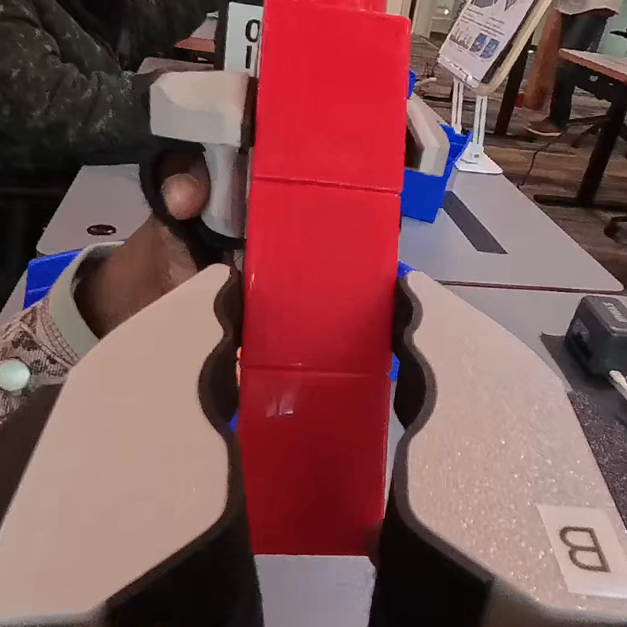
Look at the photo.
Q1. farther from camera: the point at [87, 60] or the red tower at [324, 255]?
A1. the point at [87, 60]

